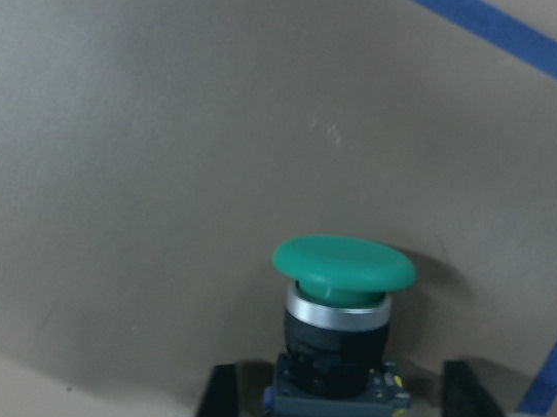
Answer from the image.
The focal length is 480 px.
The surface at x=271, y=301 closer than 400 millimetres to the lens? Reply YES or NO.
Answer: YES.
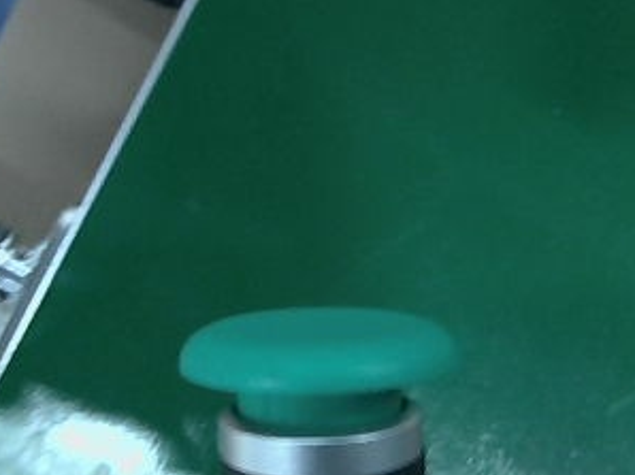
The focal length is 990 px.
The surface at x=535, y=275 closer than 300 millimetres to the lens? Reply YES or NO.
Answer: YES.
